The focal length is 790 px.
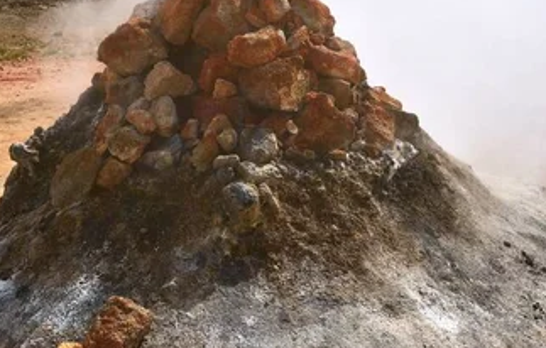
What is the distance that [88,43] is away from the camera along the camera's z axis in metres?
17.4

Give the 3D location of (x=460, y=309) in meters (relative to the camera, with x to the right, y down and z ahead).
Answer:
(0.93, 0.68, 4.08)

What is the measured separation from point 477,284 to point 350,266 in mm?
713

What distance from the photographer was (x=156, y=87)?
4.30 meters

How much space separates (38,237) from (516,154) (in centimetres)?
479

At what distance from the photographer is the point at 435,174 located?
15.4ft

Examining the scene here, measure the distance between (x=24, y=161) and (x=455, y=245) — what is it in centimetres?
258

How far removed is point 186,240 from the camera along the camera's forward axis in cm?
398

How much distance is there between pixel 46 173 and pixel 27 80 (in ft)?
30.3

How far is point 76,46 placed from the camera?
1713cm

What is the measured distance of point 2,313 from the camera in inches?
155

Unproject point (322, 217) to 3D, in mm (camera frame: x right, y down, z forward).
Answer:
(250, 222, 4140)

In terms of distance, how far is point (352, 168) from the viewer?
4.36 meters

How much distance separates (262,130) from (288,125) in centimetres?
15

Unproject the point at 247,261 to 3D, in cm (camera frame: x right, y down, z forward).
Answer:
(-13, 43, 392)

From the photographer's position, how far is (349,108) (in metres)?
4.51

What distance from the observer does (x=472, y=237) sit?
15.0 ft

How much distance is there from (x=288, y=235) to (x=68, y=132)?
167cm
